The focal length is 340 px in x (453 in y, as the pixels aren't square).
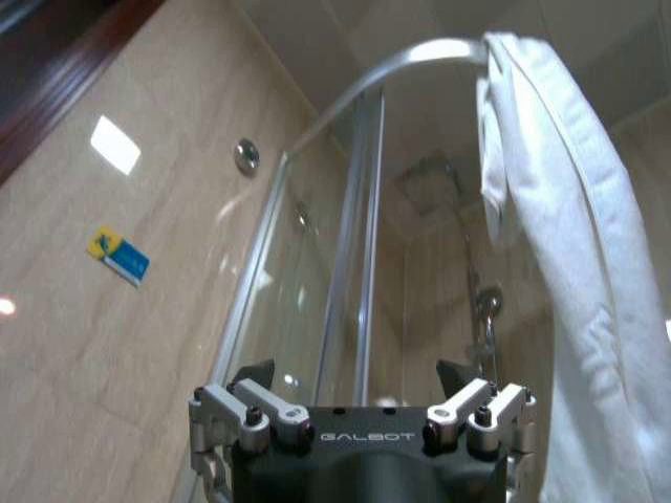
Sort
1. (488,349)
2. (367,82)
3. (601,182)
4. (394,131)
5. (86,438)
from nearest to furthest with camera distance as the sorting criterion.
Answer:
1. (601,182)
2. (86,438)
3. (367,82)
4. (488,349)
5. (394,131)

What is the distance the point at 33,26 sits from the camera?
2.844 feet

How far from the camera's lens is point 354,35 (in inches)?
52.70

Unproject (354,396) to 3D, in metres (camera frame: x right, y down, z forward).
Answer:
(0.026, 0.178, 0.576)

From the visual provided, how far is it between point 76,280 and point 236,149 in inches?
22.46

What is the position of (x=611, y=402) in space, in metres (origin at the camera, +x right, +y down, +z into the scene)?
(0.341, 0.139, 0.425)

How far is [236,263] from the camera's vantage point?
1026 mm

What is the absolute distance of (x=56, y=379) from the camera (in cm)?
64.3

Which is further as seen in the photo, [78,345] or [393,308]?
[393,308]

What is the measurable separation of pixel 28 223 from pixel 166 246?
26.6 cm

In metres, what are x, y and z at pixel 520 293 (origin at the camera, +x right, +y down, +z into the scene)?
(0.729, 0.115, 1.371)

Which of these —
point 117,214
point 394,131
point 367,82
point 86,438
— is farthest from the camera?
point 394,131

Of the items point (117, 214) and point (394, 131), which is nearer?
point (117, 214)

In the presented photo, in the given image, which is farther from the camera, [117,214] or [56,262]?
[117,214]

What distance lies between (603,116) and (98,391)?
1823 millimetres

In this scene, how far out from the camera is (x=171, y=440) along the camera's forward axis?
76.3cm

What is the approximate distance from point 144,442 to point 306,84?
1.183 metres

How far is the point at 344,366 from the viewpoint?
621mm

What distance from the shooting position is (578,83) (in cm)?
131.8

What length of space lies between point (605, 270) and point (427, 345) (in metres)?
1.095

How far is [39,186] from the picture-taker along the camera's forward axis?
709 mm

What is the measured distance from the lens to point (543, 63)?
810 mm

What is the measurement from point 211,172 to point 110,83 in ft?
0.974
